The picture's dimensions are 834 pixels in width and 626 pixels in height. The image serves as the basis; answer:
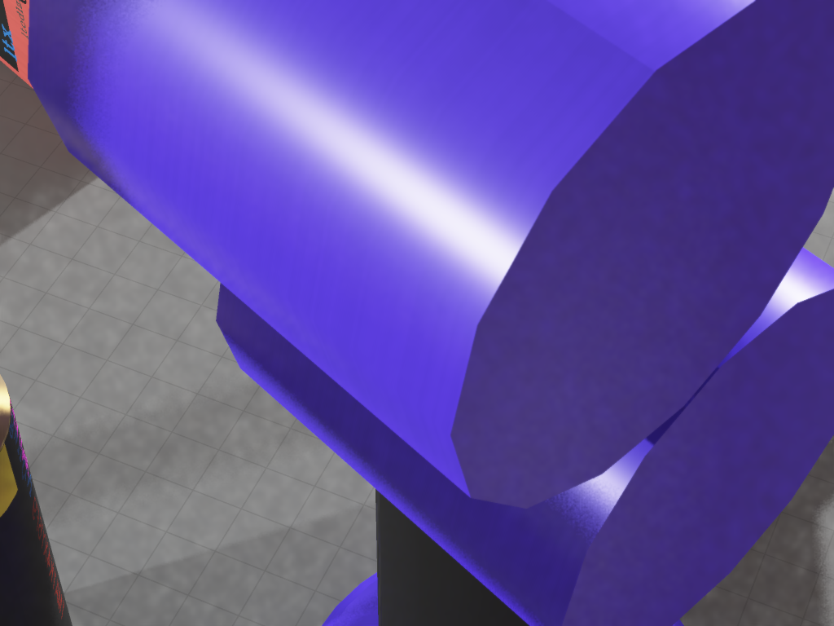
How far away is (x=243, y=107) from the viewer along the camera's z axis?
0.245 metres

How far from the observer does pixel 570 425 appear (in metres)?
0.264

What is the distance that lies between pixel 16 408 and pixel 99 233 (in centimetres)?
7.9

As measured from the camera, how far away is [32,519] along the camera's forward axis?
0.442 meters

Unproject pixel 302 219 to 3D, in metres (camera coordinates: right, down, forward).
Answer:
(-0.015, -0.013, 0.242)

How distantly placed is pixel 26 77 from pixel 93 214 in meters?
0.074

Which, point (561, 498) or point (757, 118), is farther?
point (561, 498)

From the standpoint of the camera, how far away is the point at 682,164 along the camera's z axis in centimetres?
23.9

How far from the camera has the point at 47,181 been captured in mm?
647

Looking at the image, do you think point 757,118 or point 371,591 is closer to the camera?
point 757,118

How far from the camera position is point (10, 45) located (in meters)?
0.671

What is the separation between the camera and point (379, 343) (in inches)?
9.45

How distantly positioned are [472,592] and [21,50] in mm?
370

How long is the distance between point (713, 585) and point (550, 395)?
0.129 m

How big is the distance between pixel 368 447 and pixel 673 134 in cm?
12.1

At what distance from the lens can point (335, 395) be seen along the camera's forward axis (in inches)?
13.25

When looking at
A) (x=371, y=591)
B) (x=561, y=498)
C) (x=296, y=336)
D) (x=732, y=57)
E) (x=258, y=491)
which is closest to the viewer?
(x=732, y=57)

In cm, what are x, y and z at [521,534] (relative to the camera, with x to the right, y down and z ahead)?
(1.8, 3.8, 31.1)

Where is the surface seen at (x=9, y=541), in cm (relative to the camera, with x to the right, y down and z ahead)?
(-9.8, 5.5, 43.0)

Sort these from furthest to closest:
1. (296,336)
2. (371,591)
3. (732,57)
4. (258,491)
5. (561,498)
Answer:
(258,491) → (371,591) → (561,498) → (296,336) → (732,57)

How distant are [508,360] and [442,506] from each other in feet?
0.308

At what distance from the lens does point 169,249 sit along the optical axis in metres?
0.626
